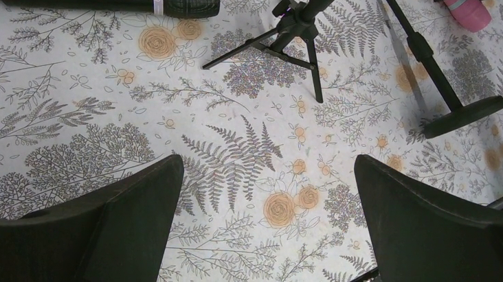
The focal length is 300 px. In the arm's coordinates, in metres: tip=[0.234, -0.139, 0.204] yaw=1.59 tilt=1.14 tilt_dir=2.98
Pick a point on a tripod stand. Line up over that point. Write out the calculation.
Tripod stand: at (296, 25)
Going straight down, the gripper lands at: (206, 175)
Gap right in the image ≈ 0.066 m
Gap up in the image ≈ 0.146 m
Image right, in the arm's axes = (cos(yaw), sin(yaw)) = (cos(1.59), sin(1.59)) = (-0.019, 1.000)
Image up, in the arm's axes = (-sin(yaw), cos(yaw)) = (-1.000, -0.019)
Move = gap right · image right + gap up · image up = 0.066 · (-0.019, 1.000) + 0.146 · (-1.000, -0.019) = (-0.147, 0.063) m
Goal = tip + move = (0.234, -0.139) + (-0.147, 0.063) = (0.087, -0.076) m
Distance to move = √((-0.147)² + 0.063²) = 0.160 m
Lined up to begin with (within 0.02 m)? 0.160 ≥ 0.02, so no
